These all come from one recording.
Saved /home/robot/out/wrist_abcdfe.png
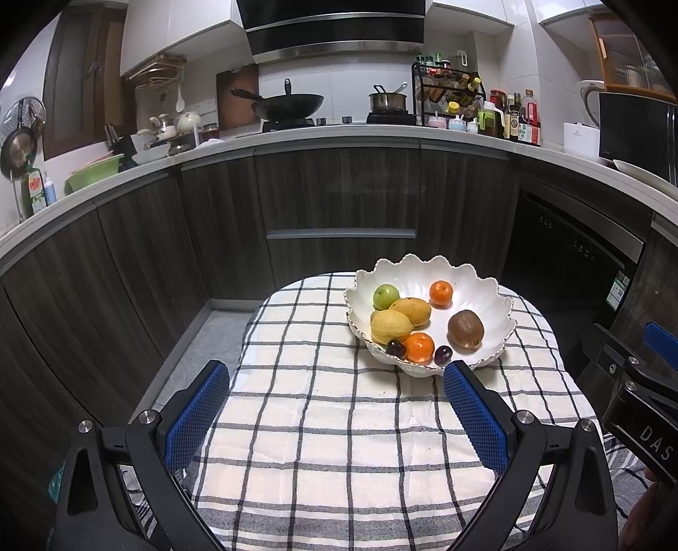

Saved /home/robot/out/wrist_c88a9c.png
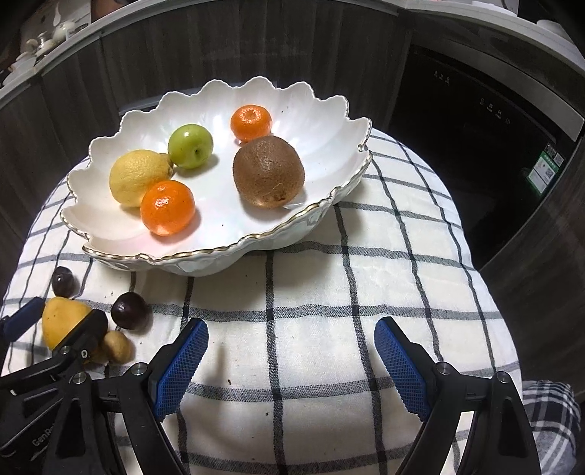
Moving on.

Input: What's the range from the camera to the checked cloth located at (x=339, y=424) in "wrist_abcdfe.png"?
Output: Around 0.298 m.
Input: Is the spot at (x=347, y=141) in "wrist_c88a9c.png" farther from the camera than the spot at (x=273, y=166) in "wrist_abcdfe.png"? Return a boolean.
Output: False
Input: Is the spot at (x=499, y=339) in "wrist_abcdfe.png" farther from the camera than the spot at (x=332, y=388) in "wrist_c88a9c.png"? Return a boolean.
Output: True
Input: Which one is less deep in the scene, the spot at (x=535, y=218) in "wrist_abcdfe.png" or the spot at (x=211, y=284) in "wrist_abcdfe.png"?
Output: The spot at (x=535, y=218) in "wrist_abcdfe.png".
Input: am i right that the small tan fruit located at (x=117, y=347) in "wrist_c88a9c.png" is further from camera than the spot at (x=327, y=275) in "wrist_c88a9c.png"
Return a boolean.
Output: False
